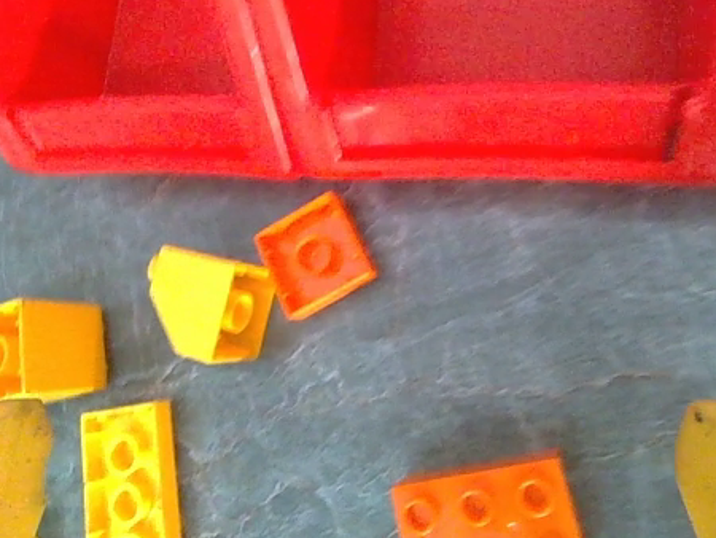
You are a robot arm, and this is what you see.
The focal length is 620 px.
If something were placed exactly halfway between the yellow lego block located at (128, 457) and the orange brick located at (500, 524), would it appear to the right of the yellow lego block located at (128, 457)? Format: JSON Answer: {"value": "yes"}
Starting above the orange brick located at (500, 524), does the gripper need to move left in the image to reach the yellow lego block located at (128, 457)? Format: JSON Answer: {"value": "yes"}
Which is safer from a crop that removes the top part of the photo, the orange brick located at (500, 524) or the yellow brick located at (214, 301)? Format: JSON Answer: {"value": "the orange brick"}
If the camera pans steadily, which direction, left or right, keeps the yellow brick located at (214, 301) in view the longest? Format: JSON Answer: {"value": "left"}
